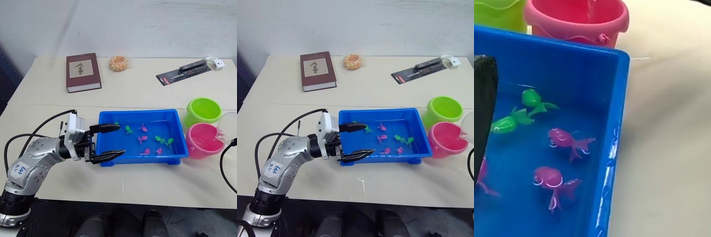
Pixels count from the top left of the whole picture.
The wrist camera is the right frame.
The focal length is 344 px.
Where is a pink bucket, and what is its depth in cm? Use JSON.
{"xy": [577, 14], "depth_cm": 41.2}
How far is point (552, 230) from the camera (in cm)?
23.2
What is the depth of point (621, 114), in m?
0.240
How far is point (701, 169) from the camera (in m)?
0.313
